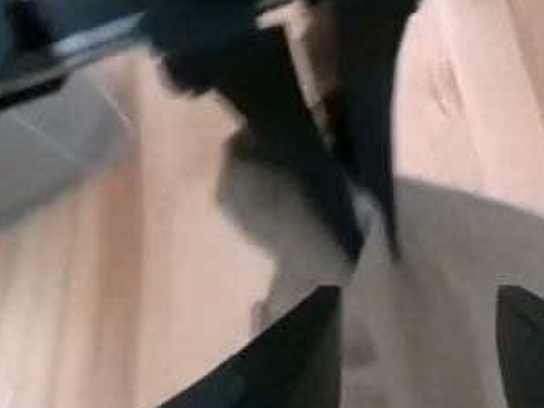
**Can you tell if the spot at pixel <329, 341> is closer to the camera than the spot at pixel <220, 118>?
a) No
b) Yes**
b

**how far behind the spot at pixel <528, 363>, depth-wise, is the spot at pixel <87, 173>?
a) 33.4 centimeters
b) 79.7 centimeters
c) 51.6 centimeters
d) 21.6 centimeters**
a

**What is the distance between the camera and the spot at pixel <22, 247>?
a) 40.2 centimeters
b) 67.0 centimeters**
a

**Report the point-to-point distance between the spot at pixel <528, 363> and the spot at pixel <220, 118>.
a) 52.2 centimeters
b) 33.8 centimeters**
b

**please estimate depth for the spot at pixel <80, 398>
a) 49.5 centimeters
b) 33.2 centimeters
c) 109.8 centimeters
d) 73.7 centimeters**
b

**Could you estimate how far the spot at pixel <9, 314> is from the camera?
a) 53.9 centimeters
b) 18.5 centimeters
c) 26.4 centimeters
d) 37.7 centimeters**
d

